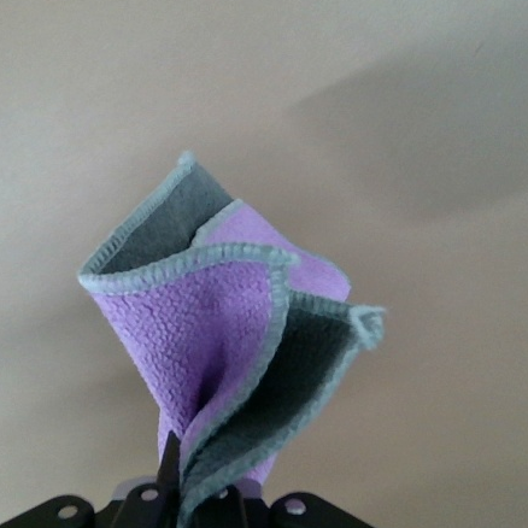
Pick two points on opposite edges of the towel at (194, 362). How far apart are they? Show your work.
Real size ≈ 7.3 cm
Opposite edges: (83, 267), (286, 441)
Size in pixels = √((286 - 83)² + (441 - 267)²) = 267 px
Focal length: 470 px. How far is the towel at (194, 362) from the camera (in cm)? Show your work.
Distance from the camera = focal length · real size / size in pixels = 470 · 7.3 / 267 = 12.9 cm
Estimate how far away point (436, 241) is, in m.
0.395
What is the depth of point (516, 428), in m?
0.464
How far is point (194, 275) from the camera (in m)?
0.125
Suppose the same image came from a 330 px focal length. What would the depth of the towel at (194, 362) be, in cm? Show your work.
Distance from the camera = focal length · real size / size in pixels = 330 · 7.3 / 267 = 9.0 cm
